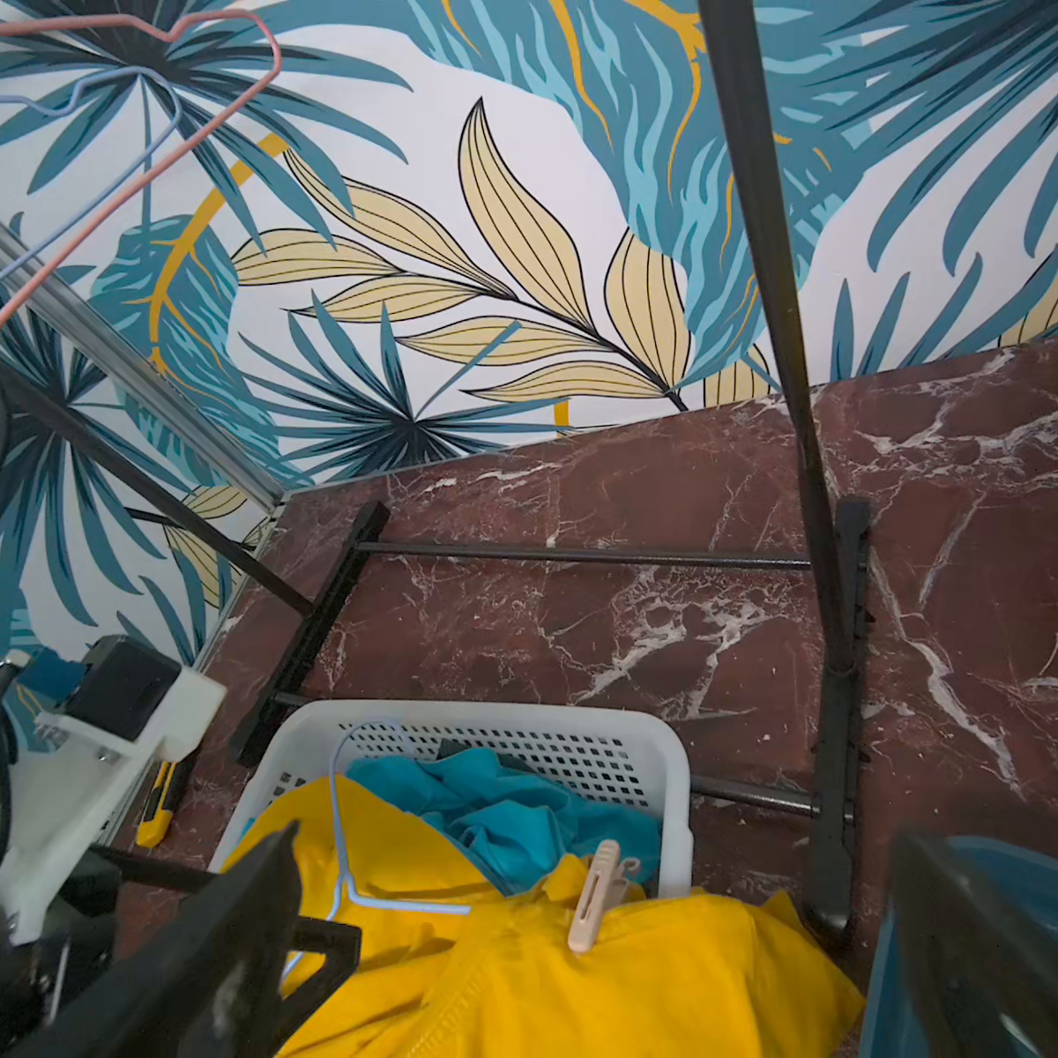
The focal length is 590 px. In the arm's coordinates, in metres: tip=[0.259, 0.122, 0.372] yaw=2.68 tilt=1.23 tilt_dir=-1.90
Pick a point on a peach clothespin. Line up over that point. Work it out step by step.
Peach clothespin: at (593, 892)
Spot straight below the gripper: (792, 1028)
Error right in the picture ≈ -0.088 m
Error up in the picture ≈ 0.052 m
Picture right, in the arm's axes = (cos(yaw), sin(yaw)) = (cos(2.68), sin(2.68)) = (-0.895, 0.445)
Picture up, in the arm's axes = (-sin(yaw), cos(yaw)) = (-0.445, -0.895)
Move = error right × picture right + error up × picture up = -0.088 × (-0.895, 0.445) + 0.052 × (-0.445, -0.895) = (0.056, -0.086) m
Target = tip + move = (0.259, 0.122) + (0.056, -0.086) = (0.315, 0.036) m
Distance to move = √(0.056² + (-0.086)²) = 0.103 m
Lined up before the move (within 0.02 m)? 0.103 ≥ 0.02, so no
